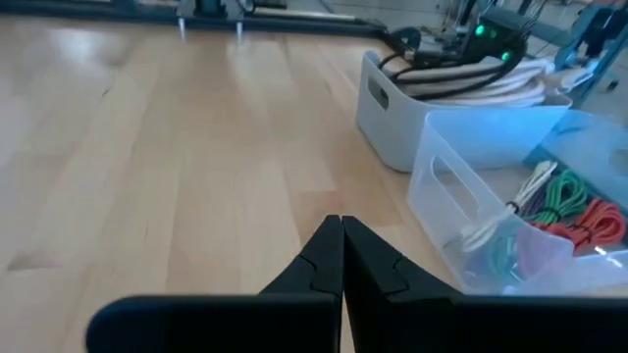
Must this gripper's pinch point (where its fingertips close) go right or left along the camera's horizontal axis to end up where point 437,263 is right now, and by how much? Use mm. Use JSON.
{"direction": "right", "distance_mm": 86}

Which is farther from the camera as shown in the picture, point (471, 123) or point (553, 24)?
point (553, 24)

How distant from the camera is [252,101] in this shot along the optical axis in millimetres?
411

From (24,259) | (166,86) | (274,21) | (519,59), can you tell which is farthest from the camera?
(274,21)

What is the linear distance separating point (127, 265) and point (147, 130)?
16.9 cm

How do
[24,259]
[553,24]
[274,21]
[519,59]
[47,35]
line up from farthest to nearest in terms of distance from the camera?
[553,24] → [274,21] → [47,35] → [519,59] → [24,259]

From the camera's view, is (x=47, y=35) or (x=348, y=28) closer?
(x=47, y=35)

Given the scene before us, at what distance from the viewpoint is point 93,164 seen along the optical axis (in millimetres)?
284

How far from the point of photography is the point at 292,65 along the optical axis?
523 mm

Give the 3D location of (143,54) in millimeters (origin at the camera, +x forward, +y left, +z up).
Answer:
(484, 258, 186)

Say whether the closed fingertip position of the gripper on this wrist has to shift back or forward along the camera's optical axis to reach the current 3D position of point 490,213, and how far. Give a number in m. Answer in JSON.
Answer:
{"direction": "forward", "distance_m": 0.090}

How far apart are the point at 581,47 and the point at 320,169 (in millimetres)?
3633

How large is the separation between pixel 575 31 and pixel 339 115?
335.9 cm

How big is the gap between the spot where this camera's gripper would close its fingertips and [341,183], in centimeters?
19.7

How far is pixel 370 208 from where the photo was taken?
0.933 feet

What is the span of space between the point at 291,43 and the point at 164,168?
411mm

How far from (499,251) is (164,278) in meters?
0.22

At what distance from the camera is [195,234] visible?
238 millimetres

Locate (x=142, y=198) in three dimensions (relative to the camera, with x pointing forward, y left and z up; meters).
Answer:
(0.259, 0.138, -0.019)

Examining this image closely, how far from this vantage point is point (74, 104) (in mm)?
355

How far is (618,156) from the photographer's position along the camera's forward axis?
0.29 metres

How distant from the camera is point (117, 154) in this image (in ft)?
0.98

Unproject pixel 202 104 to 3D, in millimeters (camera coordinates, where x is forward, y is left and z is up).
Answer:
(388, 134, 87)

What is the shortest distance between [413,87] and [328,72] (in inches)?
9.33

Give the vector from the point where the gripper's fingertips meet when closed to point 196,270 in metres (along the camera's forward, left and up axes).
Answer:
(0.106, 0.089, -0.046)

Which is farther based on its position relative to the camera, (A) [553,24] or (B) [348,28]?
(A) [553,24]

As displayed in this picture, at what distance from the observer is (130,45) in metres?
0.51
